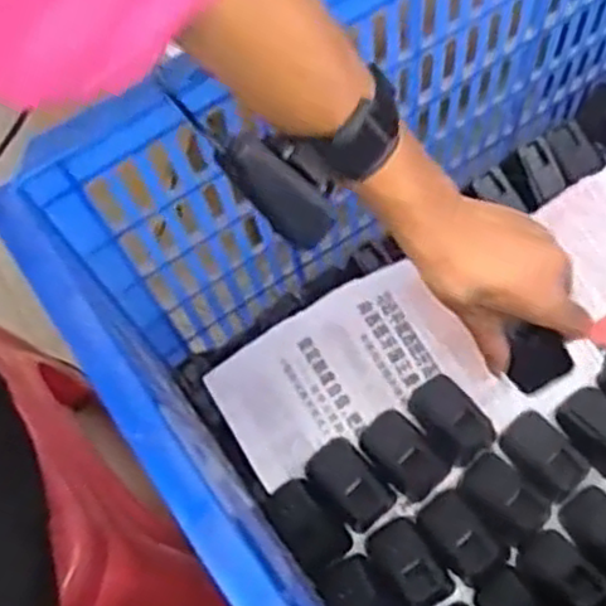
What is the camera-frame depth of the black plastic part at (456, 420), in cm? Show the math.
Edges: (425, 383), (477, 454)
Physical span parallel to the image plane ≈ 7.0 cm
Span in the image = sqrt((477 - 425)^2 + (454 - 383)^2) = 88 px
Focal length ≈ 830 px
Distance from the camera = focal length * physical span / span in the image = 830 * 7.0 / 88 = 66.0 cm
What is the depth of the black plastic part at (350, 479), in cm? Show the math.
Edges: (317, 451), (376, 521)
Physical span parallel to the image plane ≈ 6.8 cm
Span in the image = sqrt((376 - 317)^2 + (521 - 451)^2) = 92 px
Distance from the camera = focal length * physical span / span in the image = 830 * 6.8 / 92 = 61.3 cm
